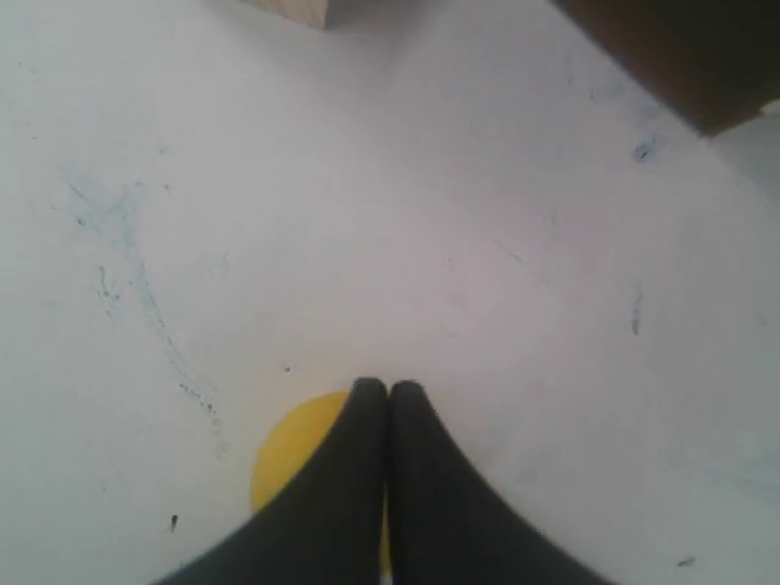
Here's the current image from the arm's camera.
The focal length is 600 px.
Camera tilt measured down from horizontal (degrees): 82 degrees
